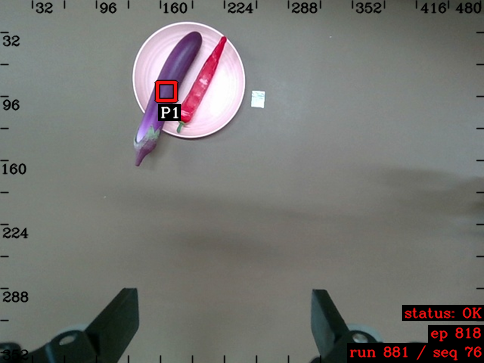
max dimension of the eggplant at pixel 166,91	24 centimetres
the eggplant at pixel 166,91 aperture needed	4 centimetres
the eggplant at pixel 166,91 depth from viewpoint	50 centimetres
